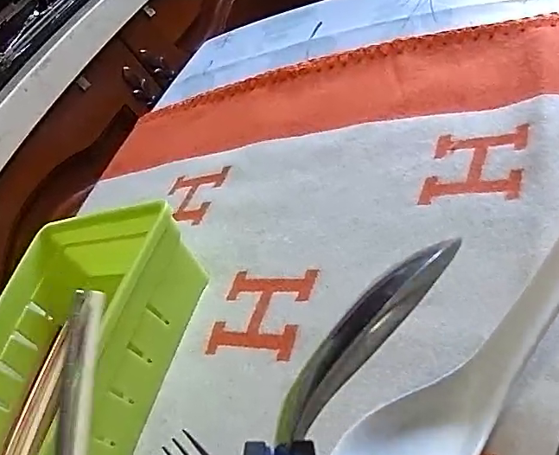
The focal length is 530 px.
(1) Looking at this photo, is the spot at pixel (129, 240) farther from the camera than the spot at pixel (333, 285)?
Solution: Yes
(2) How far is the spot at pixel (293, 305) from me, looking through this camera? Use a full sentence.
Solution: The z-distance from the camera to the spot at pixel (293, 305) is 22.2 cm.
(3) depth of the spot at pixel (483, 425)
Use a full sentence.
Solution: The z-distance from the camera to the spot at pixel (483, 425) is 14.1 cm.
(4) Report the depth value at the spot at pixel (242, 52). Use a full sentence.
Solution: The spot at pixel (242, 52) appears at a camera distance of 45.7 cm.
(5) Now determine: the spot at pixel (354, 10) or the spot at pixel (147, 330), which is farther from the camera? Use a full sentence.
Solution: Between the spot at pixel (354, 10) and the spot at pixel (147, 330), the more distant from the lens is the spot at pixel (354, 10).
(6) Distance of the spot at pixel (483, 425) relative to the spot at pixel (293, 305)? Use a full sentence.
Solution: A string stretched from the spot at pixel (293, 305) to the spot at pixel (483, 425) would measure 10.2 cm.
